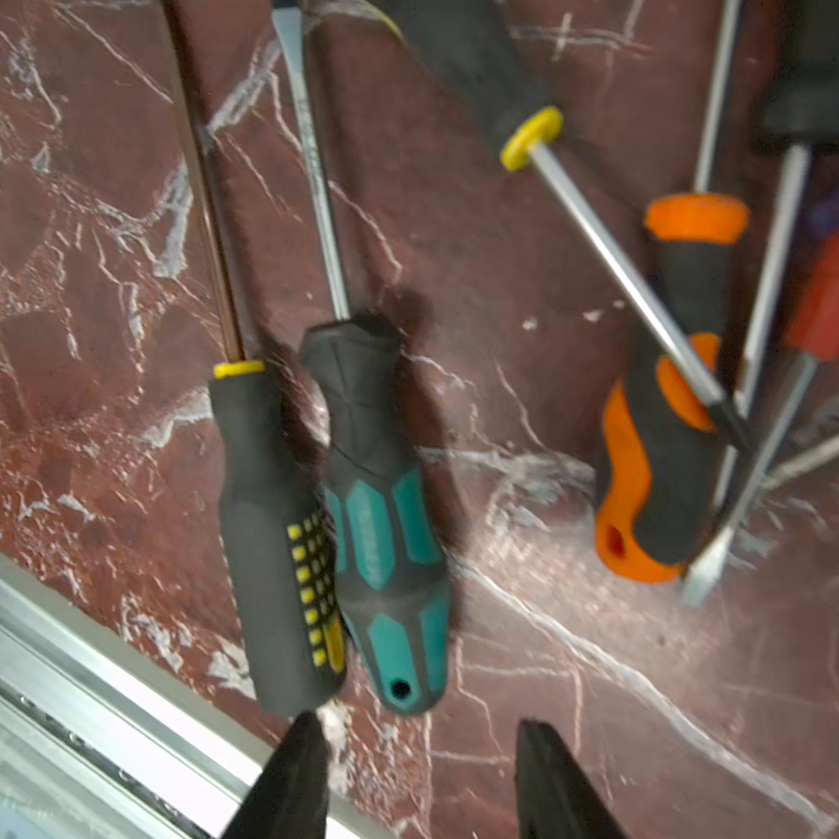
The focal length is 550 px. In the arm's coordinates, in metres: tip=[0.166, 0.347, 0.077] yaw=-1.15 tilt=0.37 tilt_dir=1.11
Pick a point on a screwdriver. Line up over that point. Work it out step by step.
Screwdriver: pixel (392, 569)
Where the gripper would land: (478, 579)
Error right in the image: about -0.018 m
Error up in the image: about 0.011 m
Image right, in the arm's axes = (cos(yaw), sin(yaw)) = (cos(-1.15), sin(-1.15)) = (0.408, -0.913)
Image up, in the arm's axes = (-sin(yaw), cos(yaw)) = (0.913, 0.408)
Move = error right * image right + error up * image up = -0.018 * (0.408, -0.913) + 0.011 * (0.913, 0.408) = (0.003, 0.021) m
Goal = tip + move = (0.166, 0.347) + (0.003, 0.021) = (0.169, 0.368) m
Distance to move = sqrt(0.003^2 + 0.021^2) = 0.021 m
Lined up already (within 0.02 m)? 0.021 >= 0.02, so no
